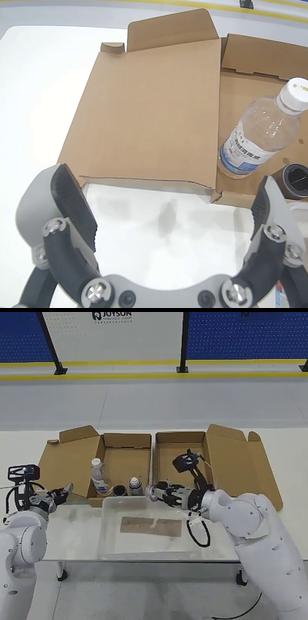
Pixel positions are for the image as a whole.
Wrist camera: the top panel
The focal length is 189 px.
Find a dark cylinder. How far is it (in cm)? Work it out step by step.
Pixel: (297, 182)
Endpoints: (287, 165), (305, 197)
Size in pixels = √((305 − 287)² + (197 − 165)²) = 37 px
Physical size ≈ 4.9 cm
Distance from the camera = focal length × physical size ÷ size in pixels = 189 × 4.9 ÷ 37 = 25.0 cm
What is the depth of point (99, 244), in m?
0.288
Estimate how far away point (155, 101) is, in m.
0.339
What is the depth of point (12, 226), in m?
0.294
